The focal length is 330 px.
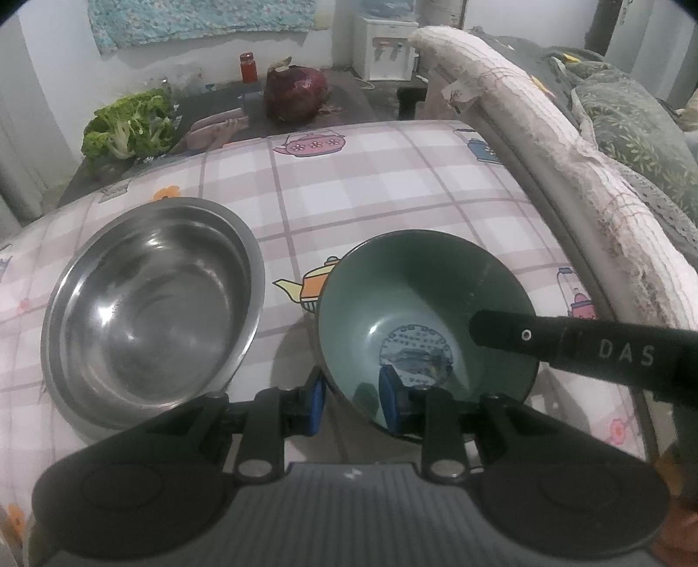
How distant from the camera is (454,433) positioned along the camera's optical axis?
0.242ft

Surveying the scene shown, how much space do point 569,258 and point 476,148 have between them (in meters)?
0.166

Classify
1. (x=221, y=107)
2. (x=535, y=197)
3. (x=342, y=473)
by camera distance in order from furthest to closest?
1. (x=221, y=107)
2. (x=535, y=197)
3. (x=342, y=473)

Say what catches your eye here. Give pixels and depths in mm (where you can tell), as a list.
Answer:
- red cabbage (297, 94): 379 mm
- green ceramic bowl (418, 305): 191 mm
- checked tablecloth (370, 183): 282 mm
- lace cover (566, 175)
- red jar (247, 67): 1296 mm

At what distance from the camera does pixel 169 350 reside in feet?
0.634

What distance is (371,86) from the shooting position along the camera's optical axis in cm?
139.4

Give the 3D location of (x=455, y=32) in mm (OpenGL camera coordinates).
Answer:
(187, 480, -425)

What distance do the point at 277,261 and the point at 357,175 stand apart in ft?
0.389

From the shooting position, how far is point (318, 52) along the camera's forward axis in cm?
143.7

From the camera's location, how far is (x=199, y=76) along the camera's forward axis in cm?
128.0

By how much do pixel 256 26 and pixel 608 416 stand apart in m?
1.942

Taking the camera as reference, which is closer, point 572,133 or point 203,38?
point 572,133

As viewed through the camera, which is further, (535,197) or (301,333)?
(535,197)

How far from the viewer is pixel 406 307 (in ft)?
0.627

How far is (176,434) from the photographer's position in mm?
74

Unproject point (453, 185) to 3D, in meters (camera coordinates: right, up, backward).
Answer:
(0.096, 0.105, -0.287)

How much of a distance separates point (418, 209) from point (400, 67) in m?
1.627

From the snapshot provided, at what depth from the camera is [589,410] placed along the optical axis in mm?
177
